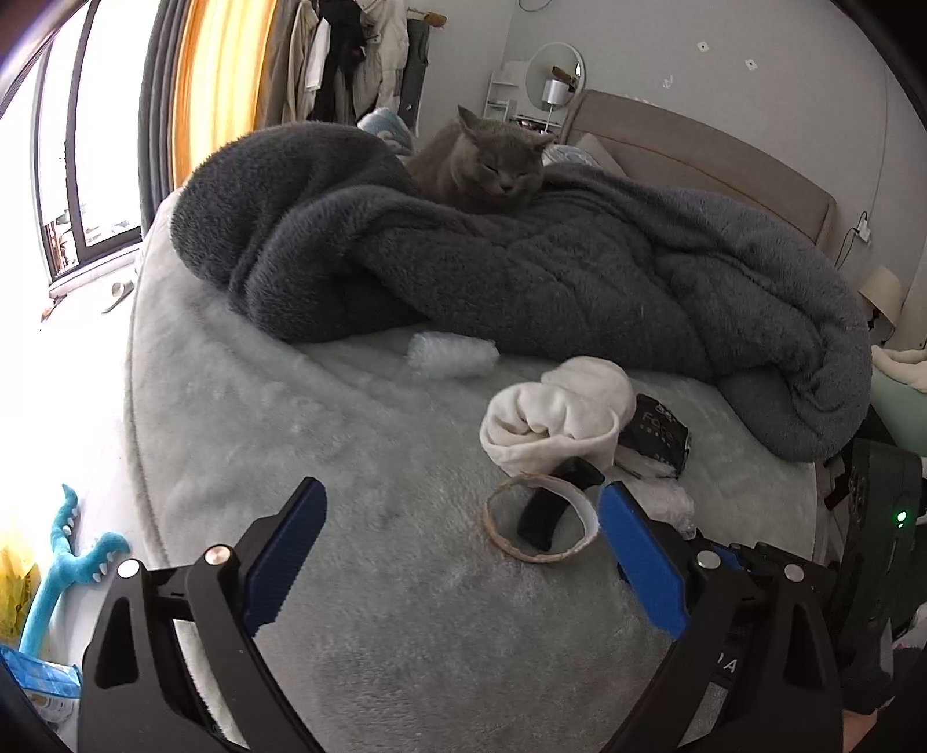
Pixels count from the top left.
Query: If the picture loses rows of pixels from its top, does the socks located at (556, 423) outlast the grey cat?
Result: yes
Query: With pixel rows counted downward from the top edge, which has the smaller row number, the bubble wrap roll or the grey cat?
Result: the grey cat
